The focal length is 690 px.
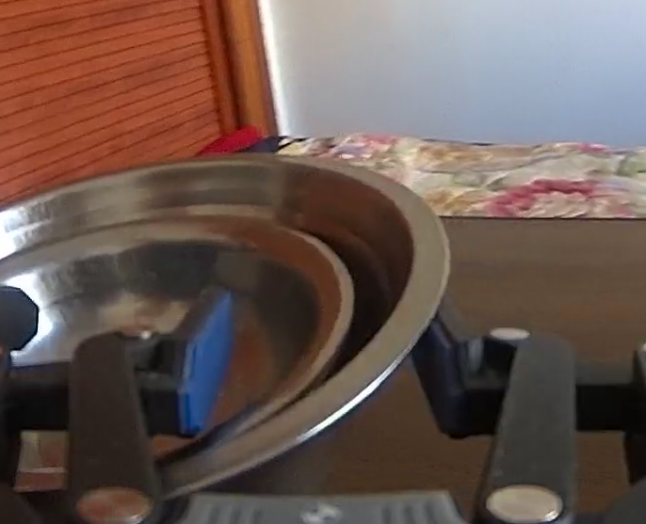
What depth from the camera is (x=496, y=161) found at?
4.636ft

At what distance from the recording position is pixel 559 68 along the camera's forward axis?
1.983 metres

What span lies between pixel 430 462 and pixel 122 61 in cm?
111.1

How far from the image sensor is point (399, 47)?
2.204 metres

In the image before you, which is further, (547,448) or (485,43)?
(485,43)

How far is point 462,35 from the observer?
6.839ft

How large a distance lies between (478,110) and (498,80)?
12.2 centimetres

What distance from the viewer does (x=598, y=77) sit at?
1937mm

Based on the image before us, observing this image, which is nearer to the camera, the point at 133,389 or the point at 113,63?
the point at 133,389

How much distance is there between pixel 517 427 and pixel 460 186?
4.169 feet

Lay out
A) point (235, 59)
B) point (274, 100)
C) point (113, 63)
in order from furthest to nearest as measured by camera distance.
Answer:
1. point (274, 100)
2. point (235, 59)
3. point (113, 63)

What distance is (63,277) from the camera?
0.637ft

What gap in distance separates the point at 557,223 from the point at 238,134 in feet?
3.599

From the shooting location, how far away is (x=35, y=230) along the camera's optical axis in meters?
0.198

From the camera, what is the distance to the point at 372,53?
88.89 inches

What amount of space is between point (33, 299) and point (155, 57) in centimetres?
118.5

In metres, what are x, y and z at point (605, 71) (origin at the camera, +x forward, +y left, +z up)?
(1.917, -0.849, 0.549)

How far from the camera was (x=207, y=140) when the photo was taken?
56.79 inches

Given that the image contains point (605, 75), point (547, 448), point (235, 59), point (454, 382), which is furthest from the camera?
point (605, 75)

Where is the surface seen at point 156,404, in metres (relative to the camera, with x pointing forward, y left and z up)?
(0.092, 0.022, -0.020)

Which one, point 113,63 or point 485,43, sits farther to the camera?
point 485,43

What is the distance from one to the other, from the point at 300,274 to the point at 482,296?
0.246 metres

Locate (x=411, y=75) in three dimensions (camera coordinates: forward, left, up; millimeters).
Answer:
(2224, -294, 607)
